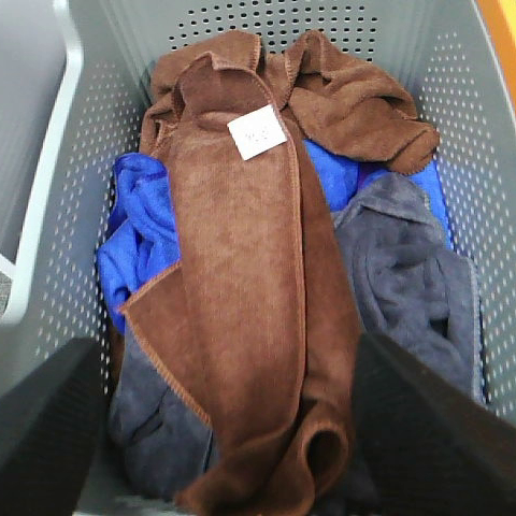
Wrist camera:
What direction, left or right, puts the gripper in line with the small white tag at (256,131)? For the small white tag at (256,131), it's right.
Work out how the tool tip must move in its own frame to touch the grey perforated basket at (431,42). Should be 0.155 meters to the right, 0.065 meters up and 0.310 meters forward.
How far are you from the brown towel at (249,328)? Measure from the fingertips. The fingertips are 0.186 meters from the brown towel at (249,328).
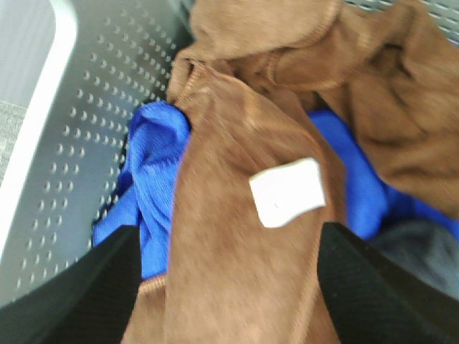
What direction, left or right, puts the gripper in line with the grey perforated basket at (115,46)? For the grey perforated basket at (115,46), it's left.
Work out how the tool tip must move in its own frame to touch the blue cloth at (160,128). Should be 0.046 meters to the left, 0.002 meters up and 0.139 meters forward.
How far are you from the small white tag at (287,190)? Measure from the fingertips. The fingertips are 0.061 meters from the small white tag at (287,190).
